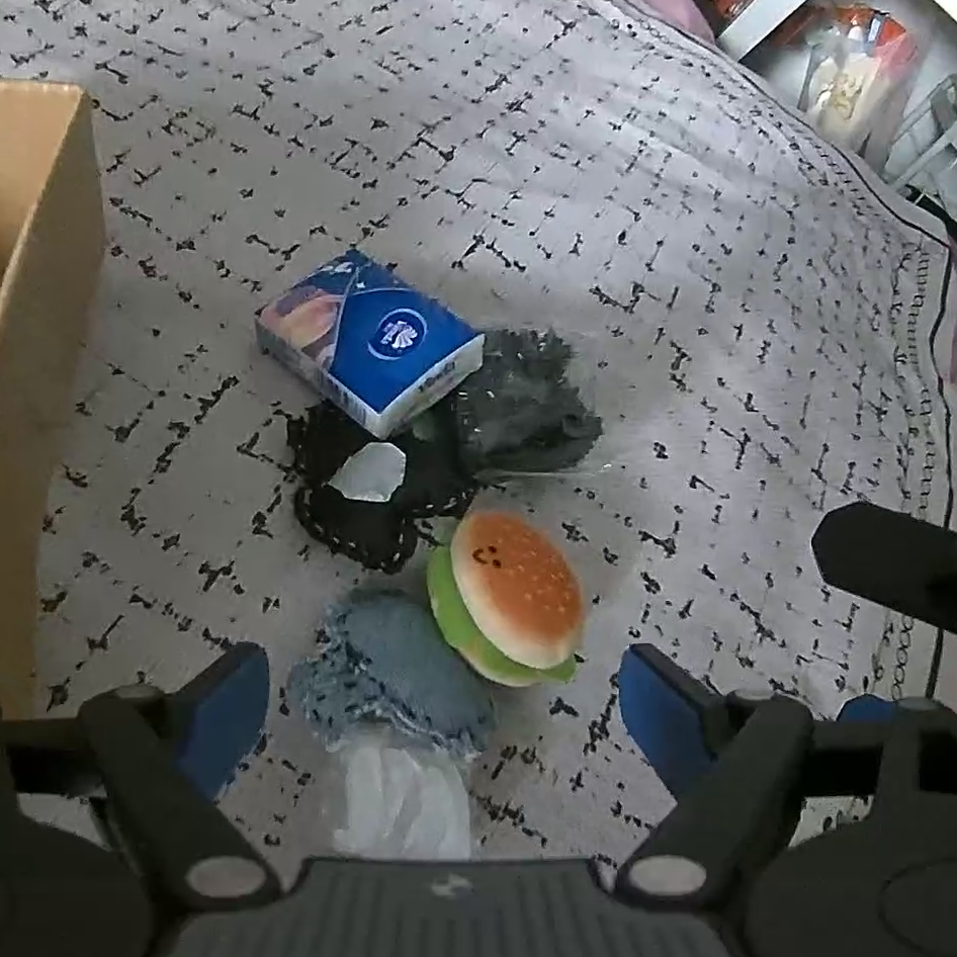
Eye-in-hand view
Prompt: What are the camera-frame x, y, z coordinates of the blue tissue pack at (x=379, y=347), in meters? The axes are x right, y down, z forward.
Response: (-0.023, -0.044, 0.254)

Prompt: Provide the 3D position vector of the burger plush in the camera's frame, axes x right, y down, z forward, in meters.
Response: (0.018, 0.037, 0.218)

